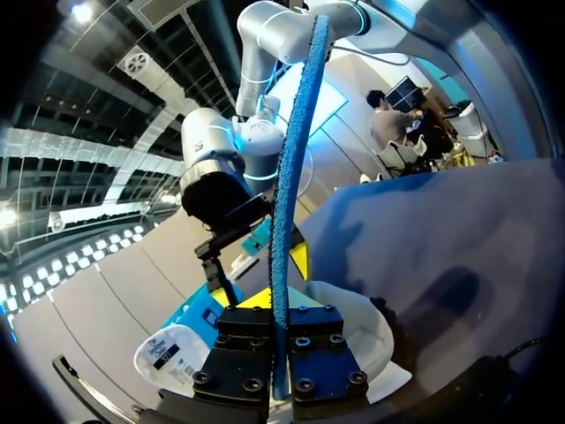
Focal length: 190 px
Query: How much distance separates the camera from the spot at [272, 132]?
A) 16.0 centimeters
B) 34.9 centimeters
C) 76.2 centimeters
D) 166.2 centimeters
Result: B
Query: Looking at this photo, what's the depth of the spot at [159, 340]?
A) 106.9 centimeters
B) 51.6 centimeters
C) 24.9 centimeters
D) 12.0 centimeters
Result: D
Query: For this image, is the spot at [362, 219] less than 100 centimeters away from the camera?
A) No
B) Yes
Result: B
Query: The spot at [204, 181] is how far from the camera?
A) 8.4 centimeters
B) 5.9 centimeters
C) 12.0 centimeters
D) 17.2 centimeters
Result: D
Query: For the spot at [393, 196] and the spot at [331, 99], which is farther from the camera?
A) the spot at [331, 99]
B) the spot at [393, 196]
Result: A
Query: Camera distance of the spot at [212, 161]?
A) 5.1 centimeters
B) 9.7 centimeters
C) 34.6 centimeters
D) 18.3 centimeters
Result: D
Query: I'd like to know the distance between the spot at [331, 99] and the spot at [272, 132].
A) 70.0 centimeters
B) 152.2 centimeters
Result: B
